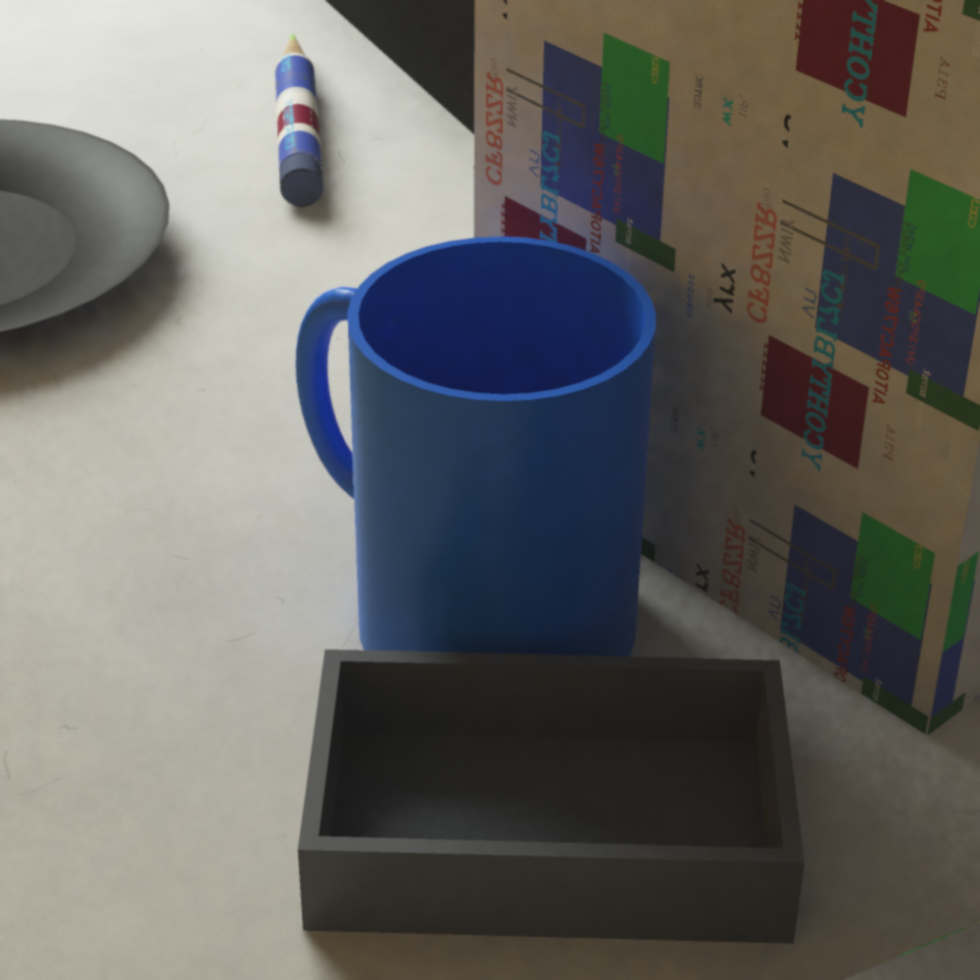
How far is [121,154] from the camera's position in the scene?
0.86 m

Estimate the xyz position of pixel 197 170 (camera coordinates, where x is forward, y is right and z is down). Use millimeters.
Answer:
(881, -120, -131)

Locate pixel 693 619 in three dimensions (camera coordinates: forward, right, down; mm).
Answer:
(654, 62, 40)

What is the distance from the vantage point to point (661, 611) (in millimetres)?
657

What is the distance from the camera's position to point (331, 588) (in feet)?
2.18

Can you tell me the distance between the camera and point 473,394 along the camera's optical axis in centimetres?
55.5

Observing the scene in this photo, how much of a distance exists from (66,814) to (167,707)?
4.9cm

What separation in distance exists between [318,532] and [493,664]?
0.380 feet

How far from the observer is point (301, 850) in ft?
1.76

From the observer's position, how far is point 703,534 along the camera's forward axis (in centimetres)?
65.1

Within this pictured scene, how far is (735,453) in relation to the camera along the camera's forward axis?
2.049 ft

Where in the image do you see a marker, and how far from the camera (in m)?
(298,127), 0.874 m

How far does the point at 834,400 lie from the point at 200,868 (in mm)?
212

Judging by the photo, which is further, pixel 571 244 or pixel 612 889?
pixel 571 244

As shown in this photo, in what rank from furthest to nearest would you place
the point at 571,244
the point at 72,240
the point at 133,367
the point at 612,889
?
the point at 72,240, the point at 133,367, the point at 571,244, the point at 612,889

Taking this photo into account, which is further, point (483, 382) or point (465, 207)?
point (465, 207)

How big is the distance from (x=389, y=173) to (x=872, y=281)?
36.1cm

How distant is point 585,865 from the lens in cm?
53.6

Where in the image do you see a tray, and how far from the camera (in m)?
(552, 785), 0.592 m
